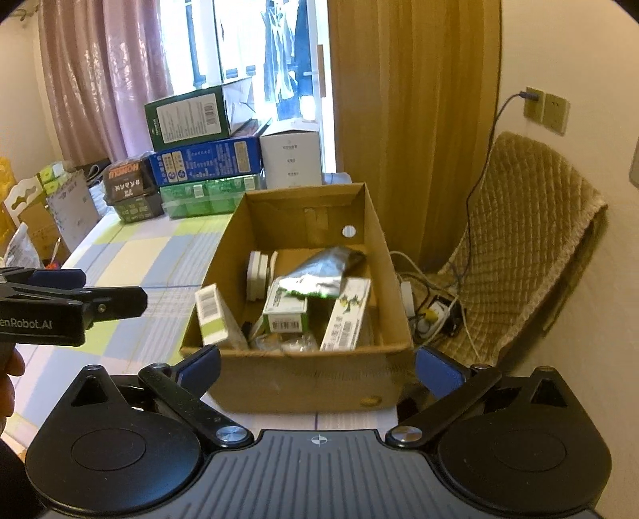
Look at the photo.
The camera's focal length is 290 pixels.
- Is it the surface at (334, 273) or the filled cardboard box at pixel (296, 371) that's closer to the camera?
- the filled cardboard box at pixel (296, 371)
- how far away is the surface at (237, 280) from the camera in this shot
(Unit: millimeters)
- ~440 millimeters
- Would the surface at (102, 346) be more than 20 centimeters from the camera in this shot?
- yes
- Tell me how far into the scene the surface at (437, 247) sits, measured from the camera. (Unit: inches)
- ~41.1 inches
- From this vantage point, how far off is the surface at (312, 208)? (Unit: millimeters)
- ~520 millimeters
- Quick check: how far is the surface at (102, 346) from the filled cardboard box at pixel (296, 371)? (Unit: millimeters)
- ~392 millimeters
